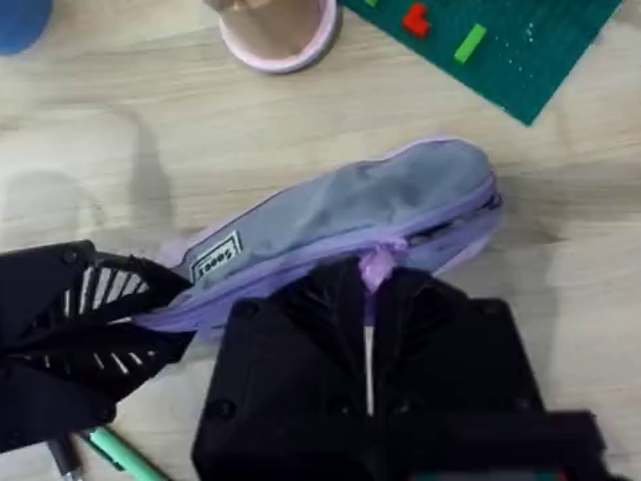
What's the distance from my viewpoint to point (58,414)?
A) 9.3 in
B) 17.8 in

A

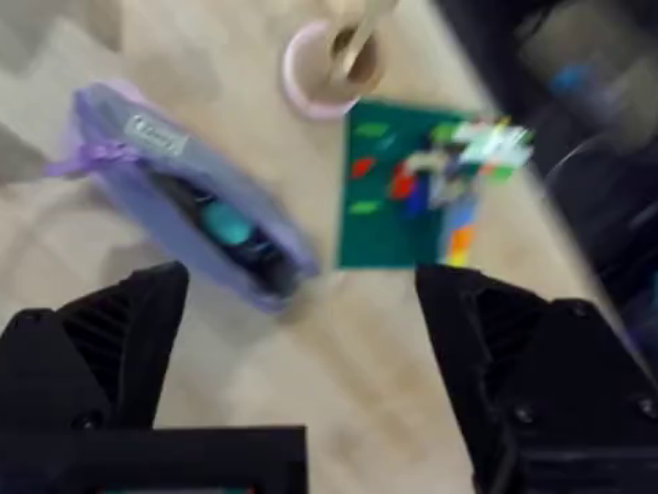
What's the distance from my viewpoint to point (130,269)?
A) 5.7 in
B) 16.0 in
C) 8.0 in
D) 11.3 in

B

